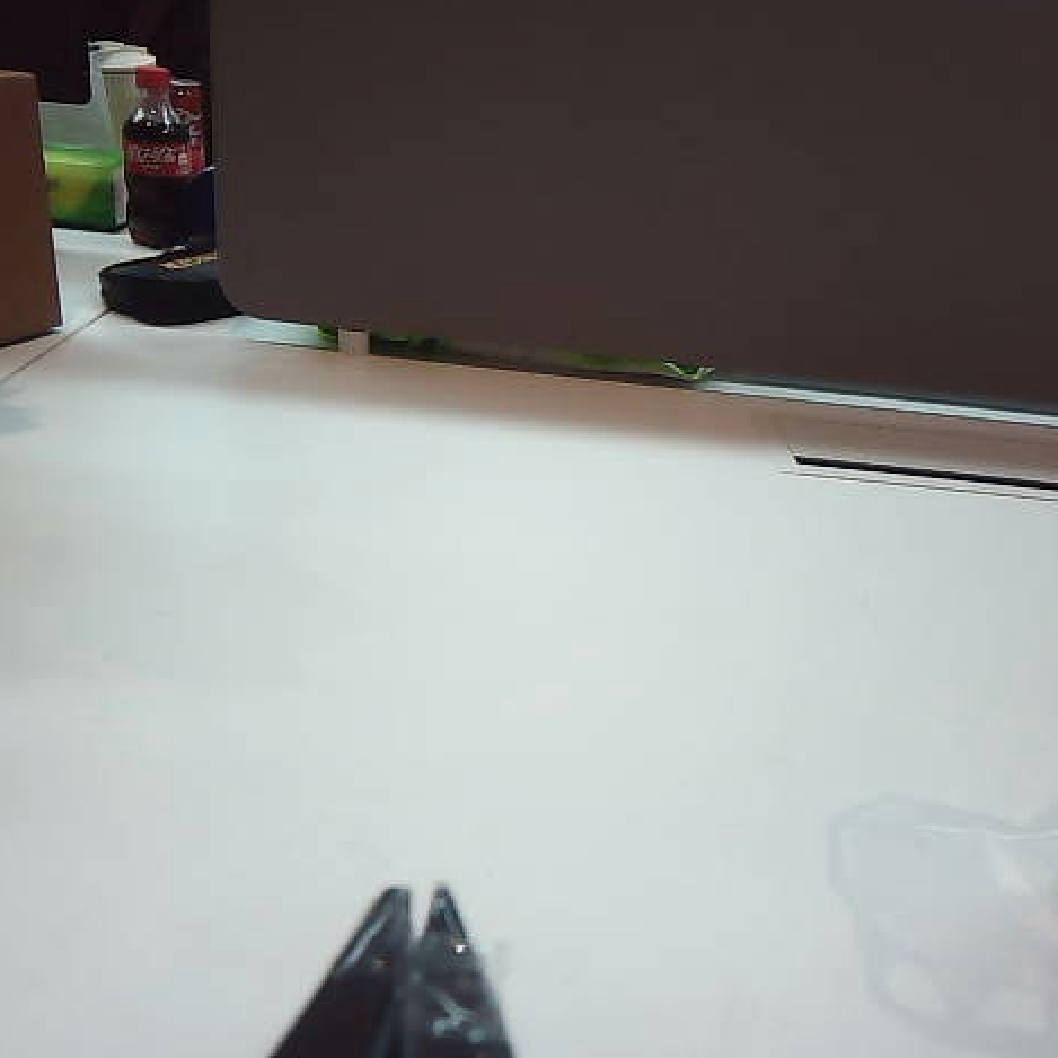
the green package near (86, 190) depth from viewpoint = 42.4 inches.
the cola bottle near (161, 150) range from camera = 39.0 inches.
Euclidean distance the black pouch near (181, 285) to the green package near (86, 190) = 13.6 inches.
